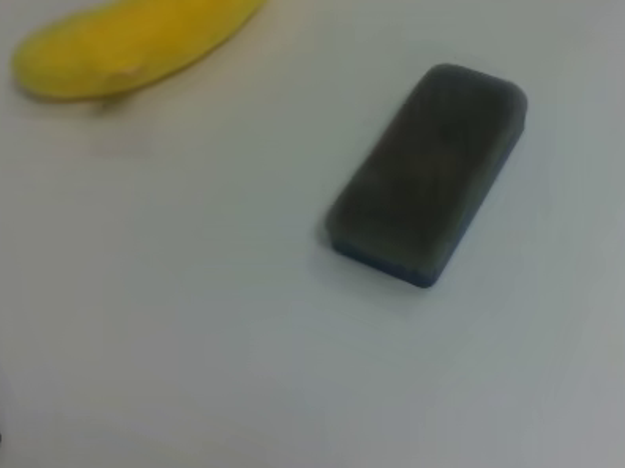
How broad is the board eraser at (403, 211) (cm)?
About 5.5 cm across.

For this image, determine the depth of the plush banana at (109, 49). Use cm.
Looks like 47.0 cm.

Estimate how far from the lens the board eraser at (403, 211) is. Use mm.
Around 421 mm.

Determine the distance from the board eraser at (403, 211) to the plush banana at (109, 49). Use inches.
About 6.7 in, straight-line.

